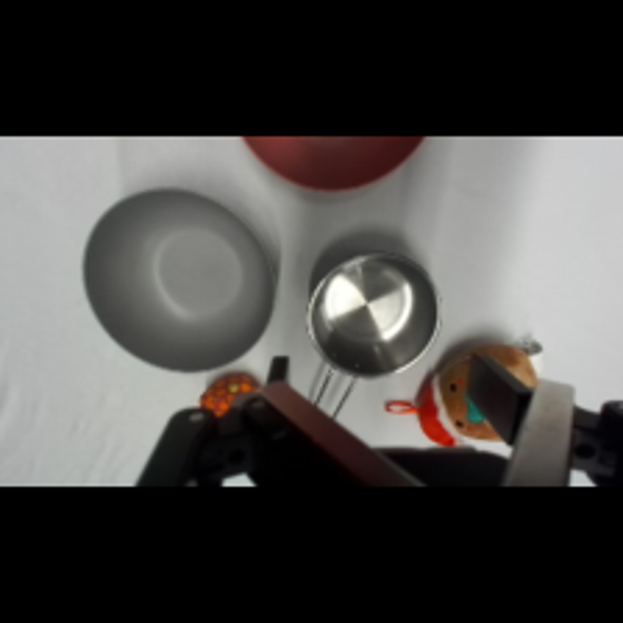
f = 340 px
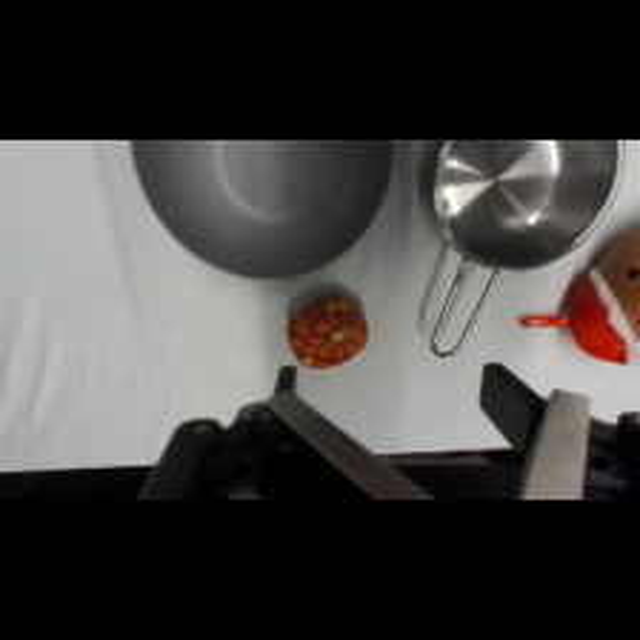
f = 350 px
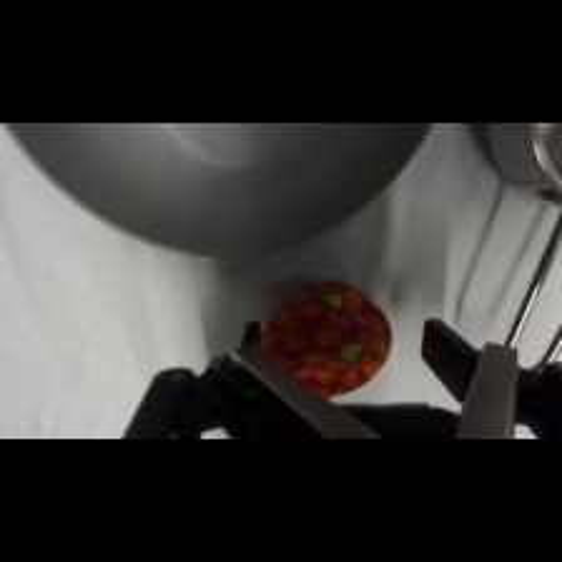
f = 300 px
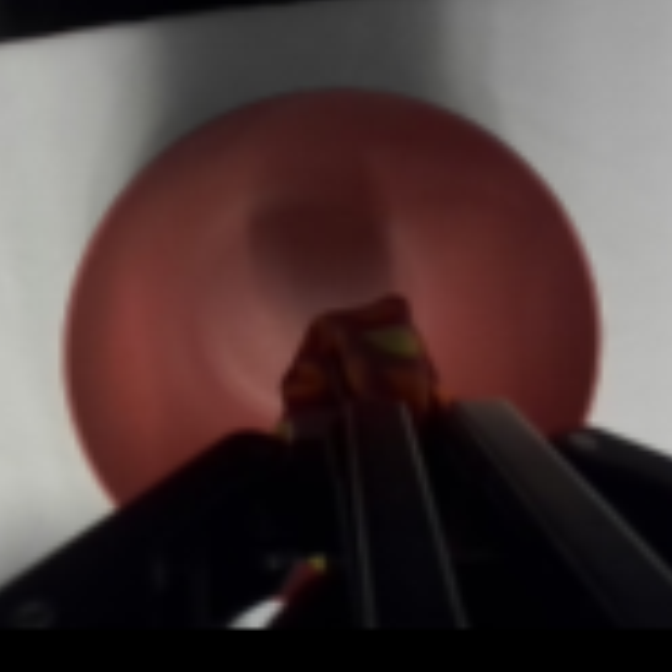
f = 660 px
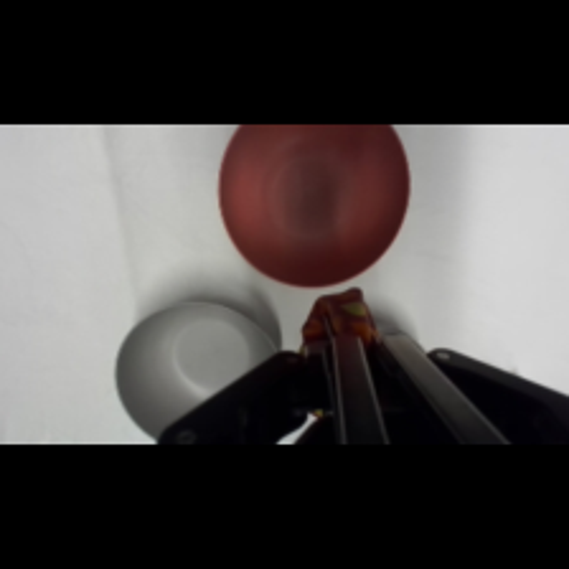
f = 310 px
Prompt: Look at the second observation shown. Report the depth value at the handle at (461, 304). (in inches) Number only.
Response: 13.1

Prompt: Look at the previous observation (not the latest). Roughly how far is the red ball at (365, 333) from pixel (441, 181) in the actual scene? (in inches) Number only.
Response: 4.6

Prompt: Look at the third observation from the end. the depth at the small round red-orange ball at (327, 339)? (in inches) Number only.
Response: 6.0

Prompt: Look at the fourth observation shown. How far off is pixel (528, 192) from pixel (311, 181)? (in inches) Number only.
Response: 3.2

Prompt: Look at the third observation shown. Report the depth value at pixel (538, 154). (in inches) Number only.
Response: 5.1

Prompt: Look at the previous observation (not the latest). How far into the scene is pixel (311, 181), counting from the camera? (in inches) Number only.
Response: 10.0

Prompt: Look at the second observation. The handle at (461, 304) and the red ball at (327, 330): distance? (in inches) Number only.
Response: 5.4

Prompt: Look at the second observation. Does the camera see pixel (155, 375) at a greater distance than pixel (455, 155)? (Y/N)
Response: Y

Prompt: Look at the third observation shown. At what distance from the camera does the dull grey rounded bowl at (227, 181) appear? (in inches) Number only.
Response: 6.5

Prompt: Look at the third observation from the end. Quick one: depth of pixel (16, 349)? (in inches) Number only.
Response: 7.9

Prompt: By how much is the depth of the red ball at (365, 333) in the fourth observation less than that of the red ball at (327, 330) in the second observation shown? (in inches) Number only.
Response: 5.8

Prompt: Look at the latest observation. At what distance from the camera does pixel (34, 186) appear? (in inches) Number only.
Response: 13.1

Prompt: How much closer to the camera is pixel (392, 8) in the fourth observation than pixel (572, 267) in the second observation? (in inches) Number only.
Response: 2.7

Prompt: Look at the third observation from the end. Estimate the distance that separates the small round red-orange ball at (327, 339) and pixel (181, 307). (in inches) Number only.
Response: 3.8

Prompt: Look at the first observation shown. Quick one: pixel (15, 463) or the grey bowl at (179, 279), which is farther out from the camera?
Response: pixel (15, 463)

